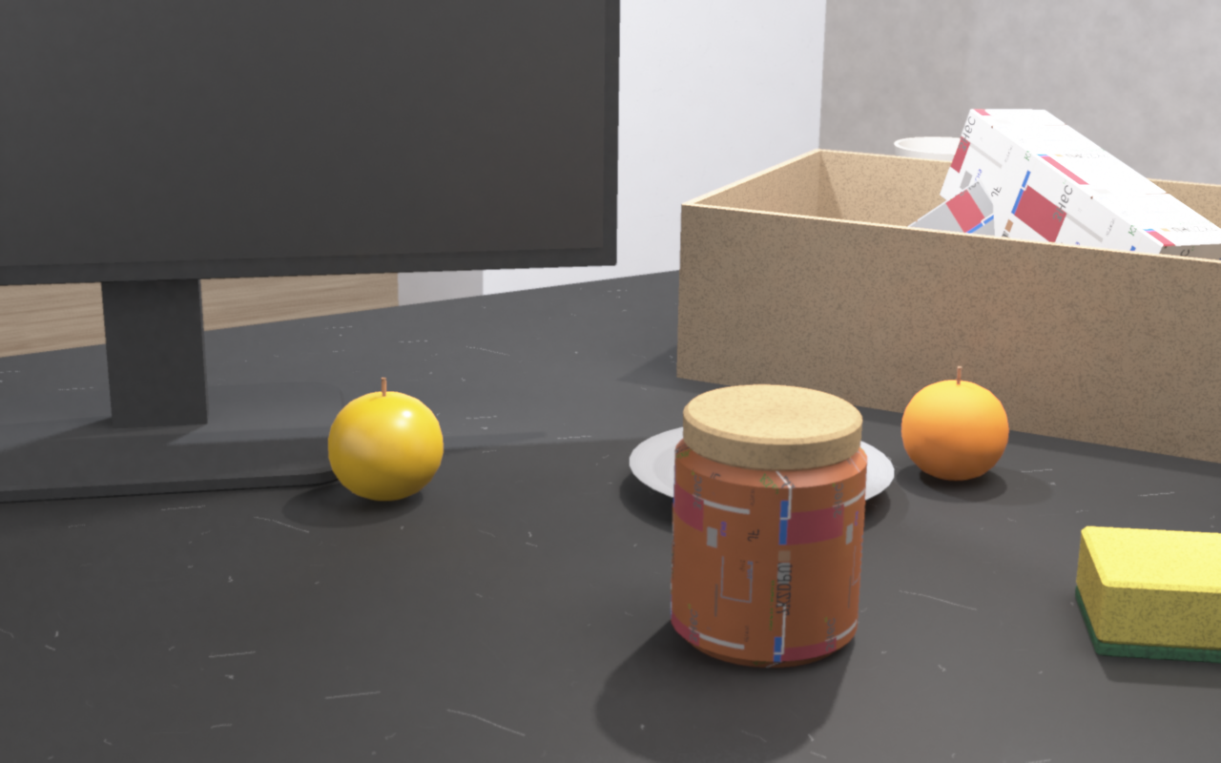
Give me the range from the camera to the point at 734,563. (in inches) The depth is 27.6 inches.
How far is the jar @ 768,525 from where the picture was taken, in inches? Approximately 27.3 inches.
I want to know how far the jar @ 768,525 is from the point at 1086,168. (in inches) About 19.8 inches.
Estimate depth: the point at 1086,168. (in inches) Looks like 42.7 inches.
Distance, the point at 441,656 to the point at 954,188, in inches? About 23.2 inches apart.
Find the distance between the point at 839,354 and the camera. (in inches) Close to 42.0 inches.
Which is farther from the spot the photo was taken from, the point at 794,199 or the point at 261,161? The point at 794,199 lies farther out.
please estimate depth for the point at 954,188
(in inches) Approximately 45.4 inches.
